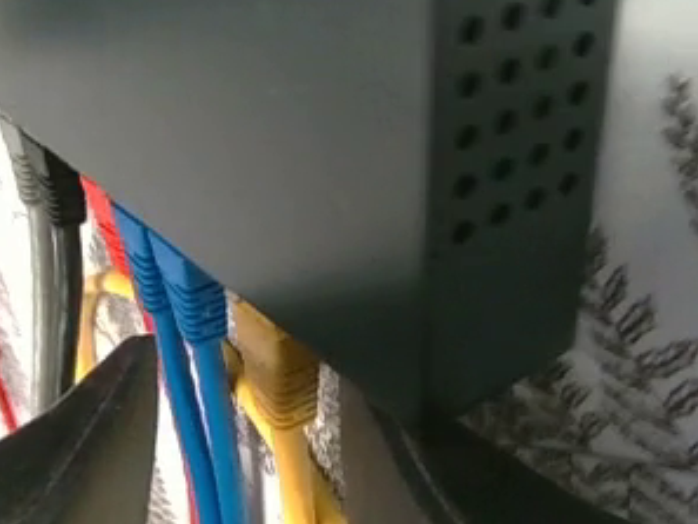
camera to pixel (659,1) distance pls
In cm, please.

8.8 centimetres.

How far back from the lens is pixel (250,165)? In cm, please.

11.0 centimetres.

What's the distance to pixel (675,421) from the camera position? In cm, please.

10.5 centimetres.

